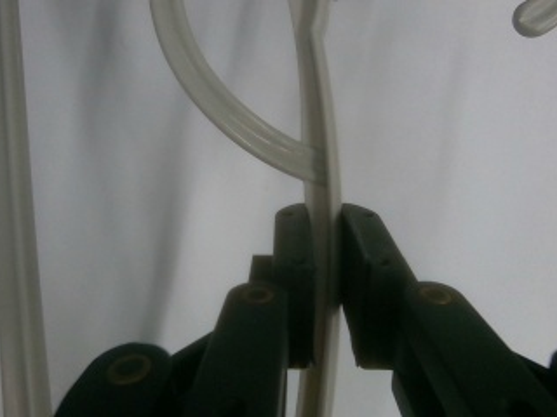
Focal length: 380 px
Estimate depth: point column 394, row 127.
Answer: I'd say 23.0 centimetres.
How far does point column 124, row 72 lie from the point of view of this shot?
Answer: Its depth is about 17.5 centimetres.
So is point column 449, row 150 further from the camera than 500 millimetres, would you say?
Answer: No
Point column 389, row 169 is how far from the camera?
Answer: Maybe 22.9 centimetres.
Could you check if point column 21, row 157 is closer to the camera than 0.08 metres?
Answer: No
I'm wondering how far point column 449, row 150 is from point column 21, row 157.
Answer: That's roughly 23.8 centimetres.
